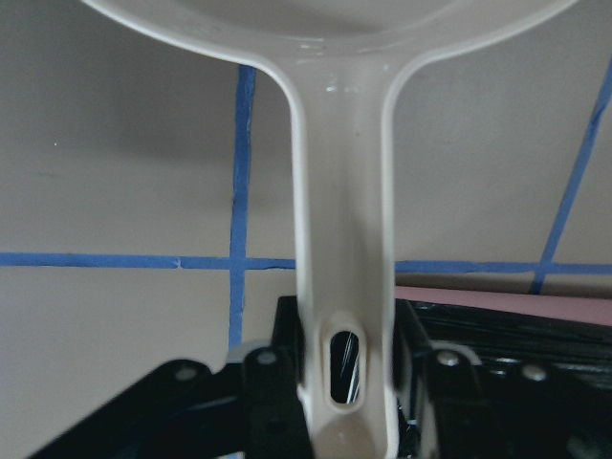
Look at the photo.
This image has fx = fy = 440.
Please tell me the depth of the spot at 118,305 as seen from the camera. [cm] 30 centimetres
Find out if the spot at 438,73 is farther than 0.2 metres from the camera Yep
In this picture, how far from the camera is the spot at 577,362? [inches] 12 inches
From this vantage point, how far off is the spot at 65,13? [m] 0.23 metres
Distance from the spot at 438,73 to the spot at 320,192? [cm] 17 centimetres
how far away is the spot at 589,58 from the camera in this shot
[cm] 28 centimetres
